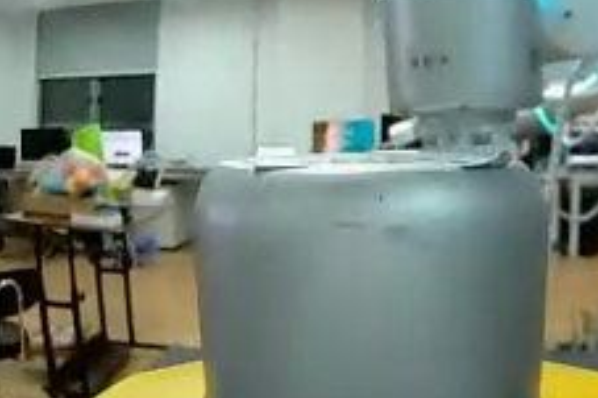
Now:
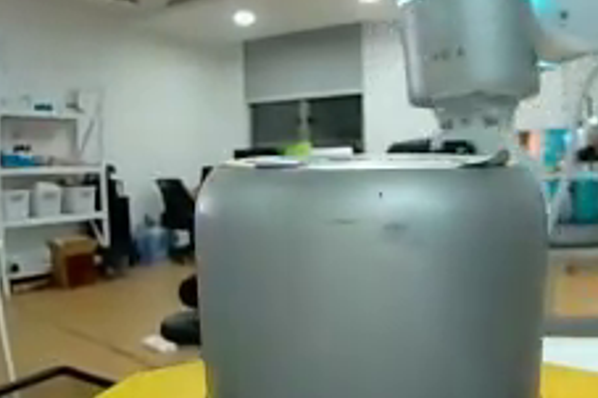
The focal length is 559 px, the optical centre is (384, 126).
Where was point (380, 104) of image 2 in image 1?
[175, 86]
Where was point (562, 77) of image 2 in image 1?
[367, 69]
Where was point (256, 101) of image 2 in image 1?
[47, 77]
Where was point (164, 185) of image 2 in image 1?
out of view
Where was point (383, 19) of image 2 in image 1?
out of view
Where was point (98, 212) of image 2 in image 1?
out of view
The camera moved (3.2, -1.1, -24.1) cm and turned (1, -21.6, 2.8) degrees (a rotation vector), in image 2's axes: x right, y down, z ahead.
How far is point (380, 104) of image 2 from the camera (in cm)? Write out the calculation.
Match in image 1: (175, 86)
Lens distortion: too large to triangulate
Estimated depth ≈ 540.5 cm
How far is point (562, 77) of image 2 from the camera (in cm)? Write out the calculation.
Match in image 1: (367, 69)
Lens distortion: too large to triangulate
Estimated depth ≈ 477.1 cm
